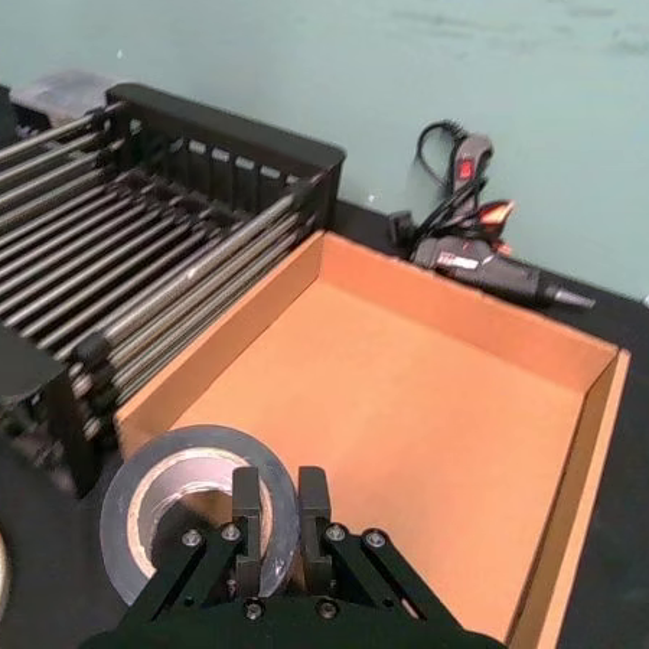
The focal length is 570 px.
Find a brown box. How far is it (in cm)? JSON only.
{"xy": [455, 414], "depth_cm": 32.8}
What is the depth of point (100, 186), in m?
0.49
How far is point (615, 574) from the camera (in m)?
0.26
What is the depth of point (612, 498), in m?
0.29
